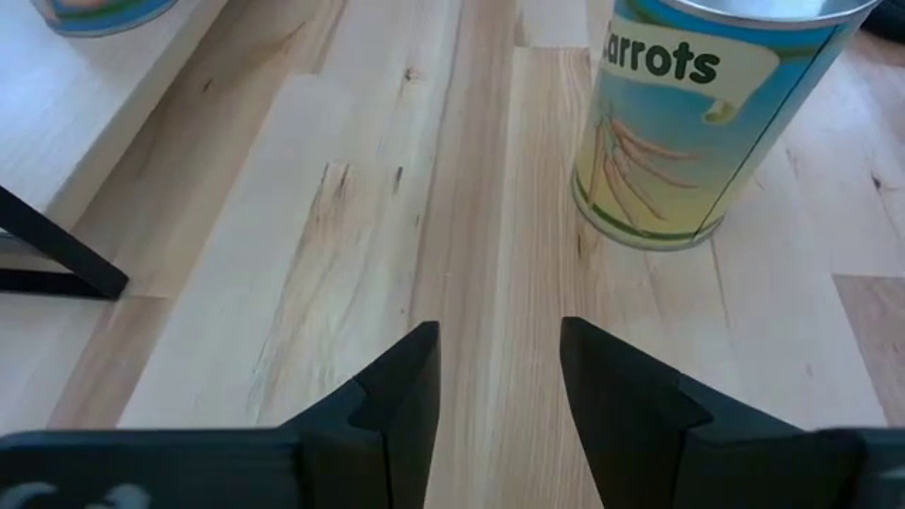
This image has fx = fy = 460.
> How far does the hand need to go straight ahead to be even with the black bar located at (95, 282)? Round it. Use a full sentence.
The remaining forward travel before the fingers are even with the black bar located at (95, 282) is 3 inches.
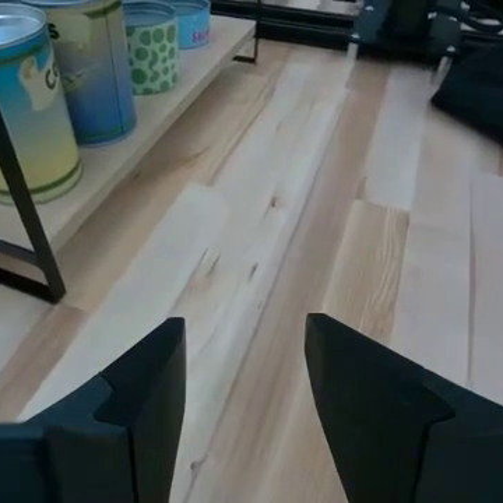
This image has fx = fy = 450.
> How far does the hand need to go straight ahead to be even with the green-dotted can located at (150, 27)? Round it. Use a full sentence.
The remaining forward travel before the fingers are even with the green-dotted can located at (150, 27) is 12 inches.
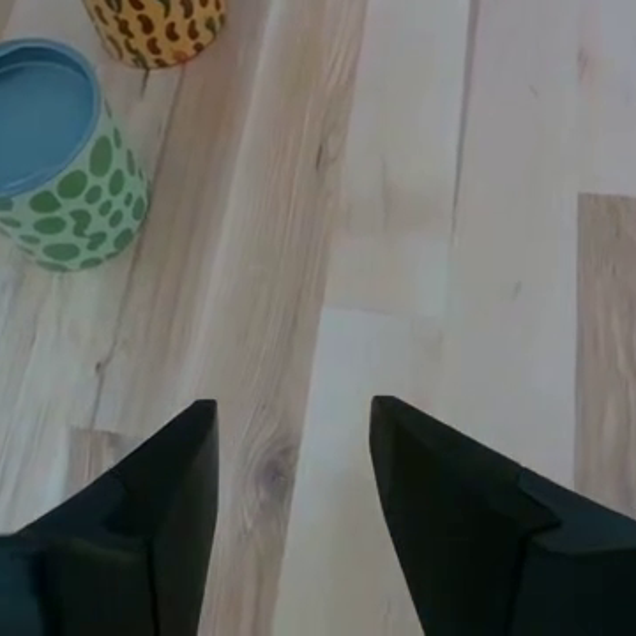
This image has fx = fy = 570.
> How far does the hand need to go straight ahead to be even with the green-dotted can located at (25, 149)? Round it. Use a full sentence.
The remaining forward travel before the fingers are even with the green-dotted can located at (25, 149) is 4 inches.
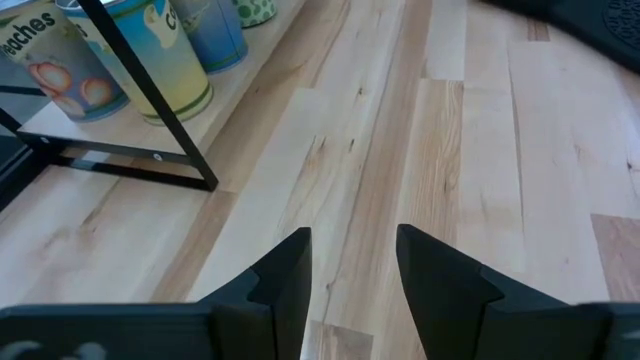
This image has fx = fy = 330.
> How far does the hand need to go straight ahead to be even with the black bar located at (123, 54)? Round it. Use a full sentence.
The remaining forward travel before the fingers are even with the black bar located at (123, 54) is 4 inches.
